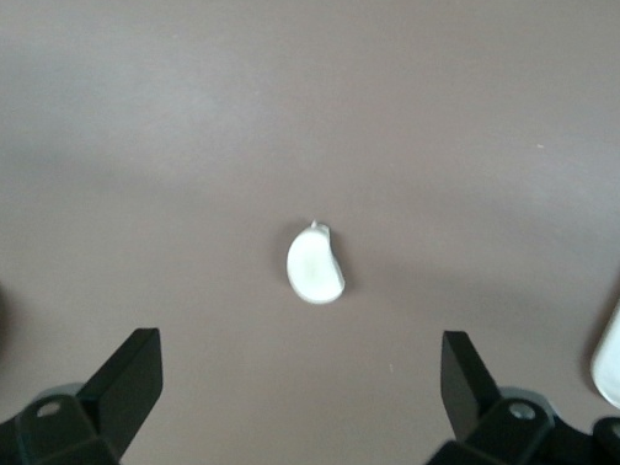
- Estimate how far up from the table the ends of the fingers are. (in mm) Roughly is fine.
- The drop is 276 millimetres.
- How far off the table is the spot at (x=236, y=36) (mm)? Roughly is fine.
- Its height is 0 millimetres.
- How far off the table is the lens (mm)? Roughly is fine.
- The camera is at 436 millimetres.
